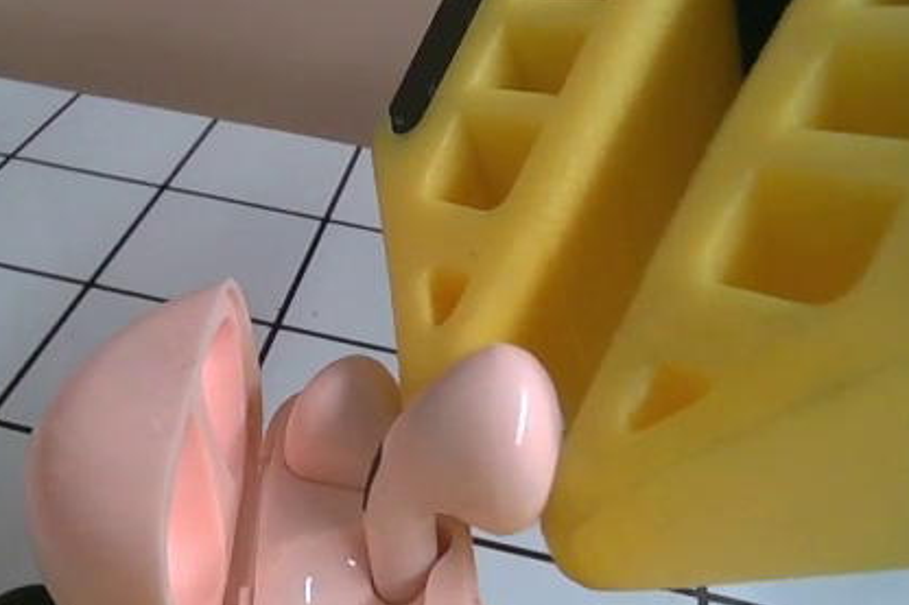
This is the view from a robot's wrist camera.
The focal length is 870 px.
direction to move the pale pink charging case at pixel [186, 549] to reach the earbud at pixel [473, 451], left or right: right
The horizontal direction the earbud must move in the image to reach the lid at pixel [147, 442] is left.
